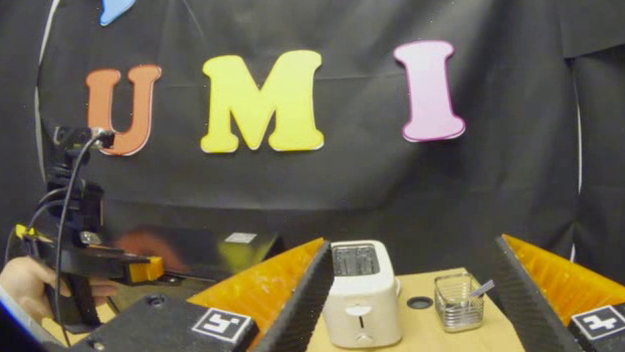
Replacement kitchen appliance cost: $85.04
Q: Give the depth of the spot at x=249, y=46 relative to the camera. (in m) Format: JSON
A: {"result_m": 0.840}
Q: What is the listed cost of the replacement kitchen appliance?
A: The listed cost is $85.04.
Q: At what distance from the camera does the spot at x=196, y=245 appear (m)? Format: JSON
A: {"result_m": 0.608}
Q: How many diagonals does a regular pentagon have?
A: A regular pentagon has five diagonals.
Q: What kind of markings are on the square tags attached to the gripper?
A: They have blocky black-and-white patterns, like printed fiducial markers.
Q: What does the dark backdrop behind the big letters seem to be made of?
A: Black fabric or sheeting
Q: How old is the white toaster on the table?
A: I can't tell the toaster's age from a photo.
